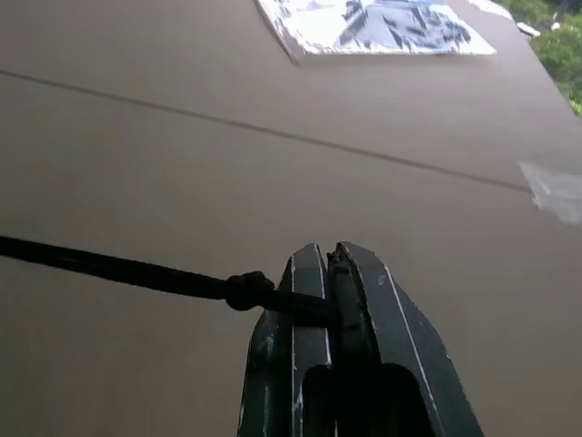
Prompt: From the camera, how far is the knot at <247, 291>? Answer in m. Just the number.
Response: 0.073

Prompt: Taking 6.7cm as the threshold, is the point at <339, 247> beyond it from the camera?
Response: Yes.

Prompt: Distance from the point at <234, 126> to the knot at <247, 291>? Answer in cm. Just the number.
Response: 24.3

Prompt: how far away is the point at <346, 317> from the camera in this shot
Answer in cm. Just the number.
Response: 6.9

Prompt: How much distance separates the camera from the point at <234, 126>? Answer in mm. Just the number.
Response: 297

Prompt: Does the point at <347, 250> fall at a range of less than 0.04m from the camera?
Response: No.

